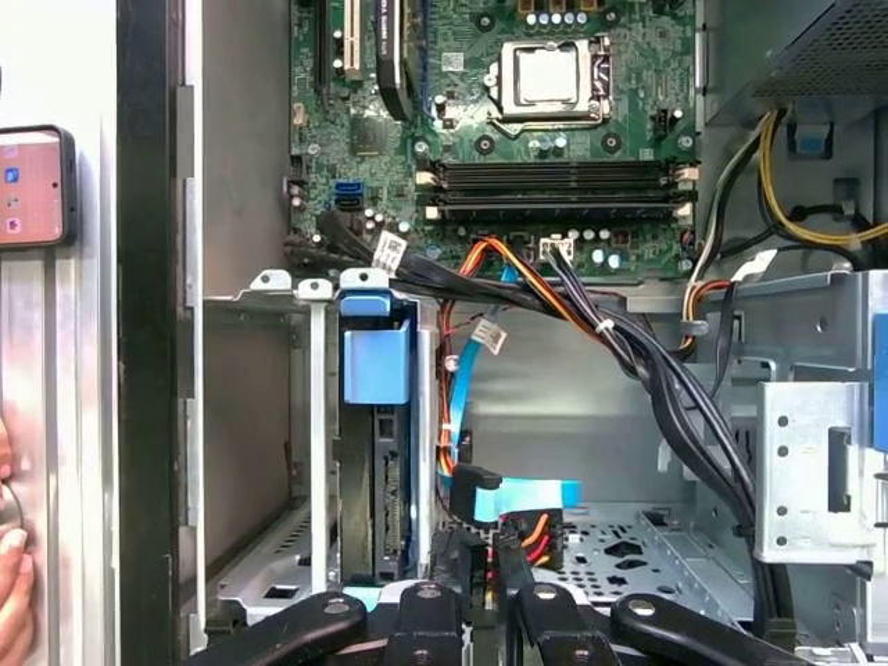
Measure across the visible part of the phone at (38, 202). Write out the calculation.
True span ≈ 7.8 cm
Opposite edges: (38, 126), (38, 246)
Span in the image = 246 - 126 = 120 px
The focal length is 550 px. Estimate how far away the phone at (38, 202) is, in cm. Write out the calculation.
Depth = focal length * true span / span in the image = 550 * 7.8 / 120 = 35.8 cm
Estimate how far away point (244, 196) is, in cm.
27.6
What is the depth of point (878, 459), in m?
0.18
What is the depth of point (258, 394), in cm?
30.1
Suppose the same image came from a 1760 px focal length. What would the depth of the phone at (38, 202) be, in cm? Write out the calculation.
Depth = focal length * true span / span in the image = 1760 * 7.8 / 120 = 114.4 cm
